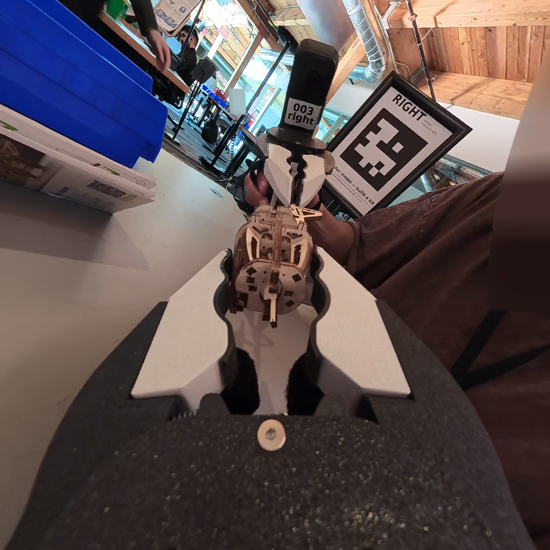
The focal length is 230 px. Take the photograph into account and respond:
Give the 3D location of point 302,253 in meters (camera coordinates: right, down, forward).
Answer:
(0.014, -0.010, 0.114)

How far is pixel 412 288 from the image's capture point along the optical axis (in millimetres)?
391

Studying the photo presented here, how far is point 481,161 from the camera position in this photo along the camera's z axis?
9.472 ft

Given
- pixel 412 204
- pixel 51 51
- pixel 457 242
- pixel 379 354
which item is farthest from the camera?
pixel 412 204

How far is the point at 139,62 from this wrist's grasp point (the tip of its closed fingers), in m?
1.706

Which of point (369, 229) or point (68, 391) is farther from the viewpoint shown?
point (369, 229)

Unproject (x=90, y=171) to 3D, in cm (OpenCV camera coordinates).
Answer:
(-12.1, -6.8, 15.1)

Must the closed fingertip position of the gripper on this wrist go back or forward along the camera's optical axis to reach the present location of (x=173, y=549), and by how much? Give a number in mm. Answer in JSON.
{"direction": "back", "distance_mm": 116}

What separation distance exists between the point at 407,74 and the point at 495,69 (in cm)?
125.2

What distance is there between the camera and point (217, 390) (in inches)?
2.78

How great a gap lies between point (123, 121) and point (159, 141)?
0.043 m

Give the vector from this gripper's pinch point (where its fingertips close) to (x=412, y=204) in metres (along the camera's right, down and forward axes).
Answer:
(0.256, -0.117, 0.278)

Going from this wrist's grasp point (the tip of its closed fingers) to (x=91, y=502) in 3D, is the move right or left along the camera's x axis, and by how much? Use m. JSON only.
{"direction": "left", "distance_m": 0.032}

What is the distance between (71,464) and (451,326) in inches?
16.65

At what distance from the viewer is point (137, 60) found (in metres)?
1.212

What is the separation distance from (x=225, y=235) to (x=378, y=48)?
14.379ft

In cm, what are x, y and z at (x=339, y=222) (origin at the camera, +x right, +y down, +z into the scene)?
(12.2, -9.9, 43.8)

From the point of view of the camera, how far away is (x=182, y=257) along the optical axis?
262mm

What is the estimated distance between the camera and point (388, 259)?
0.431 m

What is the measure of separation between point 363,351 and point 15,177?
258 millimetres

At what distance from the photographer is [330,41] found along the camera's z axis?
3.445 metres

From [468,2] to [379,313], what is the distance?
13.858 ft

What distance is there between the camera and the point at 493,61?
2.954 meters

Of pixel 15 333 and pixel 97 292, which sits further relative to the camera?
pixel 97 292

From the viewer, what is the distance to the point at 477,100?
3151 mm

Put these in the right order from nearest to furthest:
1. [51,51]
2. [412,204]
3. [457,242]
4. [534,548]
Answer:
[534,548] → [51,51] → [457,242] → [412,204]
